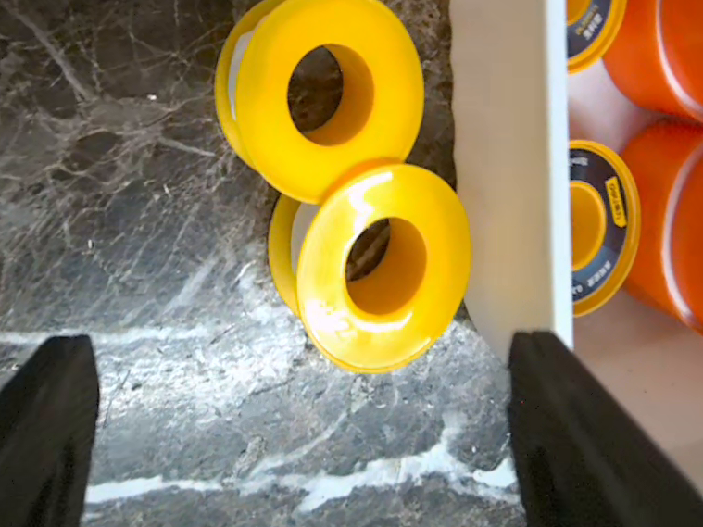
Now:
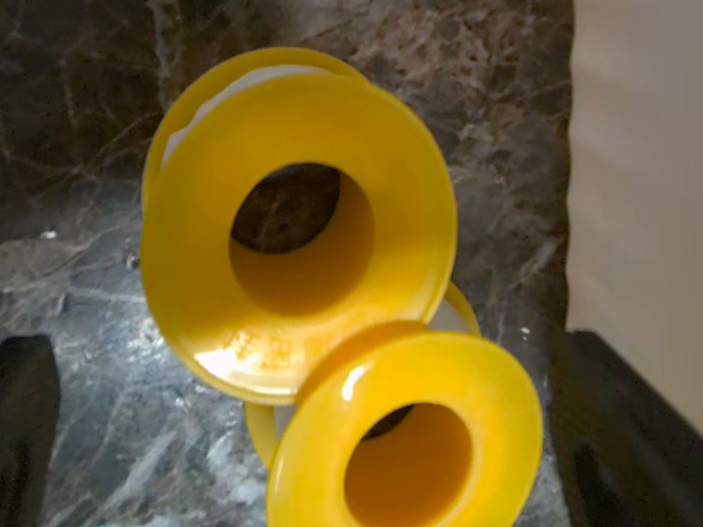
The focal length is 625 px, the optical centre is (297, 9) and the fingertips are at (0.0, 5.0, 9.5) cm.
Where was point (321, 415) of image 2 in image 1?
[336, 214]
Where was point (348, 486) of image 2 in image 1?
[347, 275]
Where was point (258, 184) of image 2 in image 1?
[305, 56]
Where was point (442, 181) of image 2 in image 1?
[416, 72]
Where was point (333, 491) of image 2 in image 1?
[339, 275]
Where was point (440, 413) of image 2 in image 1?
[405, 228]
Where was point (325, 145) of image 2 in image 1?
[348, 35]
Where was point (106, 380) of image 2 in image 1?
[176, 210]
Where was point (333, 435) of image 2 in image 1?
[342, 230]
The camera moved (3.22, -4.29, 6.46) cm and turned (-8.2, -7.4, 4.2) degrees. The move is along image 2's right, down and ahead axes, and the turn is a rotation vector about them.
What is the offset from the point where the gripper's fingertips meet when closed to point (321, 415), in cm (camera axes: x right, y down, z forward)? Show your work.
Match in image 1: (336, 214)
Lens distortion: small
With the camera's turn undone = (336, 214) rotated by (8.2, 7.4, -4.2) degrees = (427, 115)
Disparity in y = 115 − 415 = -300 px
Pixels from centre = 115 − 9 = 106 px
Depth = (focal length × move down − pixels from centre × move ahead) ÷ disparity = (625 × (-4.29) − 106 × 6.46) ÷ (-300) = (-2681.25 − 684.76) ÷ (-300) = -3366.01 ÷ (-300) = 11.2 cm
Right of the camera ≈ 0.4 cm
Down from the camera ≈ 6.8 cm
Offset = (right, down, depth) − fingertips = (0.4, 6.8, 11.2) − (0.0, 5.0, 9.5) = (0.4, 1.8, 1.7) cm
Would closing now pinch that exact spot? no
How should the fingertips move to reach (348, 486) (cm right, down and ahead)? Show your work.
Match in image 1: (347, 275)
Lens distortion: small
With the camera's turn undone = (347, 275) rotated by (8.2, 7.4, -4.2) degrees = (441, 172)
Disparity in y = 172 − 486 = -314 px
Pixels from centre = 172 − 9 = 163 px
Depth = (focal length × move down − pixels from centre × move ahead) ÷ disparity = (625 × (-4.29) − 163 × 6.46) ÷ (-314) = (-2681.25 − 1052.98) ÷ (-314) = -3734.23 ÷ (-314) = 11.9 cm
Right of the camera ≈ 1.0 cm
Down from the camera ≈ 8.5 cm
Offset = (right, down, depth) − fingertips = (1.0, 8.5, 11.9) − (0.0, 5.0, 9.5) = (1.0, 3.5, 2.4) cm
Would closing now pinch that exact spot? no
